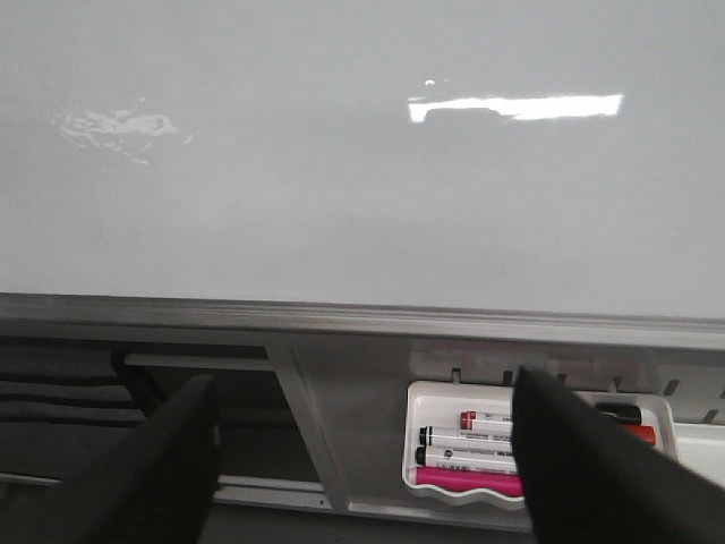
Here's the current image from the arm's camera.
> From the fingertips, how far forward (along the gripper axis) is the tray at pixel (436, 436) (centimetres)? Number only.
26.0
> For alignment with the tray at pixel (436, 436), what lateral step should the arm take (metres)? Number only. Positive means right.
+0.058
